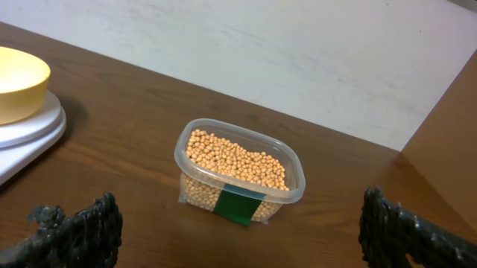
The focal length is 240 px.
- the scale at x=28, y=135 left/right of gripper: left
- fingertip-to-pale-yellow bowl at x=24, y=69 distance: 13.8 inches
- the scale camera range: 10.2 inches
